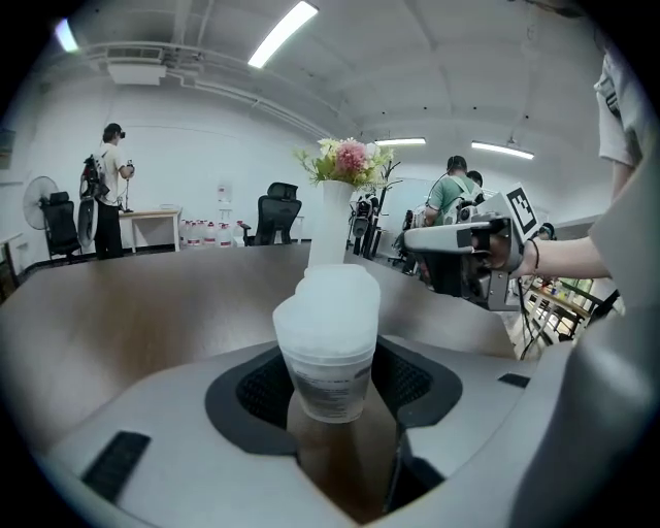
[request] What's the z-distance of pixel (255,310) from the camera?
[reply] ~9.2 inches.
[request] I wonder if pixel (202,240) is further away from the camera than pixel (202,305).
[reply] Yes.
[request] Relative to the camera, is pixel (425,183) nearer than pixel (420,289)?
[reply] No.
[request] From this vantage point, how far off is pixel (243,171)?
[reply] ~96.4 inches.
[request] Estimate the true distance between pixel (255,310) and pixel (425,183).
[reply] ~181.1 inches.
